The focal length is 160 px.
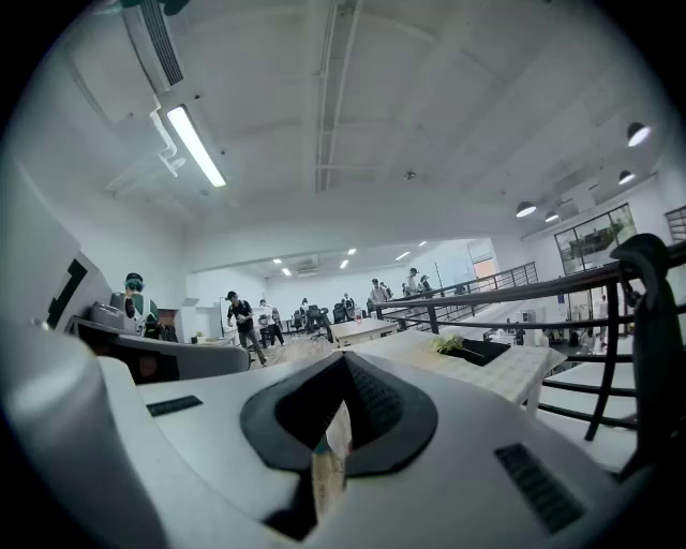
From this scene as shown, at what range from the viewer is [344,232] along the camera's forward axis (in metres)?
3.049

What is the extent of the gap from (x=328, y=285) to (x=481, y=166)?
5.830 meters

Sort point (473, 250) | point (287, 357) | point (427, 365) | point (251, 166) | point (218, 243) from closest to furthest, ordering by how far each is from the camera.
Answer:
1. point (427, 365)
2. point (251, 166)
3. point (218, 243)
4. point (287, 357)
5. point (473, 250)

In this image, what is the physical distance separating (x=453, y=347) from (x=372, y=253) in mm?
5170

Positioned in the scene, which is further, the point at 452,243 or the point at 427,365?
the point at 452,243

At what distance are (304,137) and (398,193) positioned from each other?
229.9 cm

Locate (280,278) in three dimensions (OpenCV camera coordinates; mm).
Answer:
(-2300, 215, 5562)

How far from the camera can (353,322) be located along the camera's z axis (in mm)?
3014

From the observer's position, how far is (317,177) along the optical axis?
9.088 feet

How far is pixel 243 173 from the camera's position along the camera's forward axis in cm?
221.3

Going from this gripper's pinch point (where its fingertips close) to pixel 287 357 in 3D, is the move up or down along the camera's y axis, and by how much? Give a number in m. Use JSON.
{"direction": "down", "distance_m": 2.108}

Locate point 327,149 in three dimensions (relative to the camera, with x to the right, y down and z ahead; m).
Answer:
(-0.279, -2.000, 2.262)

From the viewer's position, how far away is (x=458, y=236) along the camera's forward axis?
11.546ft

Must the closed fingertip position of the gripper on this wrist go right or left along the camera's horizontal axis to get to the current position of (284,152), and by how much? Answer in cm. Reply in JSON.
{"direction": "left", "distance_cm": 93.1}

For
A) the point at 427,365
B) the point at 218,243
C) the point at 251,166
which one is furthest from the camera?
the point at 218,243

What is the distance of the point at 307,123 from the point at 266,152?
776 millimetres

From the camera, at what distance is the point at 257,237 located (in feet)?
9.106

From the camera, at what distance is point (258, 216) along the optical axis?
2839 mm

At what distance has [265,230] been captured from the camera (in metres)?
2.818

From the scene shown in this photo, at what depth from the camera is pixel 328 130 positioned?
6.285 ft

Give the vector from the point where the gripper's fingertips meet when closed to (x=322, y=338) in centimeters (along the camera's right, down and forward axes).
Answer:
(-80.5, 233.8, 547.4)

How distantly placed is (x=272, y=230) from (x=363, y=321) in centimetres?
238.4

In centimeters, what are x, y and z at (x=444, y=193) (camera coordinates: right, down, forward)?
(259.5, -205.1, 358.5)

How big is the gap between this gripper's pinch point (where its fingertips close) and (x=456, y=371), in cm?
77.2

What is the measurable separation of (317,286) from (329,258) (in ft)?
3.535

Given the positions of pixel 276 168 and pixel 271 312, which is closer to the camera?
pixel 276 168
